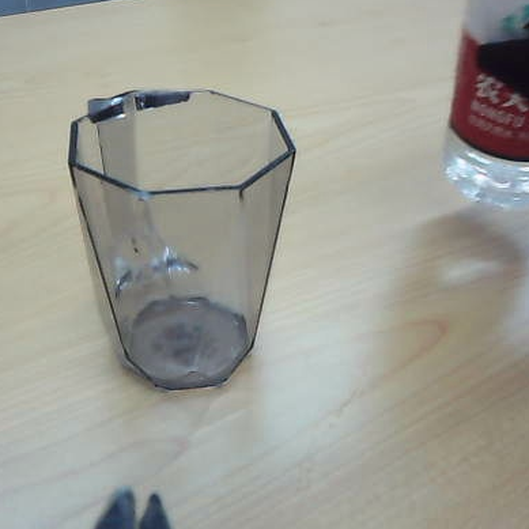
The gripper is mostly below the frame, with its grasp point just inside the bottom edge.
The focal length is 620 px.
Q: Is the bottle on the left or right of the gripper as seen in the photo?
A: right
Q: How far would my fingertips travel in a straight line to get to the mug in inches? Round it. Leave out the unit.
A: 5
Q: Along the tool's pointing axis, how far past the tip is the bottle in inches? Round it. Leave out the unit.
A: 9
